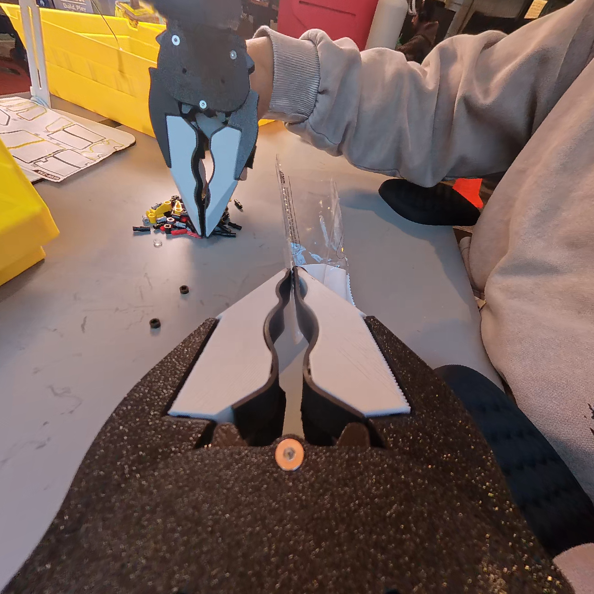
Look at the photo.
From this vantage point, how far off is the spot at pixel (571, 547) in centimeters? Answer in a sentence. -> Its depth is about 13.9 centimeters.
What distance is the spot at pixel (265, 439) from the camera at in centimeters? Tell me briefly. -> Maybe 16.2 centimeters.
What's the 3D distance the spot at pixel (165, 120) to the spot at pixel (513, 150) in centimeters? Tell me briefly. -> Estimated: 43.4 centimeters.
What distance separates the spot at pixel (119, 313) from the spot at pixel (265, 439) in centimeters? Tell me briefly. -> Best guess: 14.9 centimeters.
